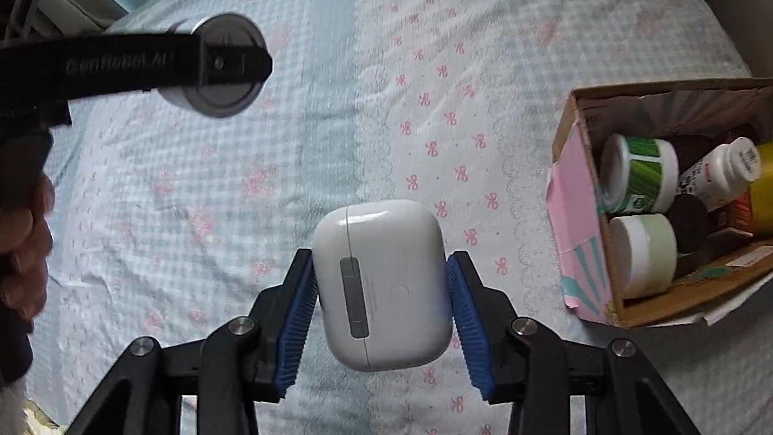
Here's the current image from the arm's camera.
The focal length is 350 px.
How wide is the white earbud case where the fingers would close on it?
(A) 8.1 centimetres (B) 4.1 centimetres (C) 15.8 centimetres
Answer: (B)
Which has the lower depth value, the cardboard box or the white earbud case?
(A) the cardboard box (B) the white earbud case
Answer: (B)
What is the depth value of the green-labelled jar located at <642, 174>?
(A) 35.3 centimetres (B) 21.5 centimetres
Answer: (B)
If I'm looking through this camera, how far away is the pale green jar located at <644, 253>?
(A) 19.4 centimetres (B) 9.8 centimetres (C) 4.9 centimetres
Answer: (A)
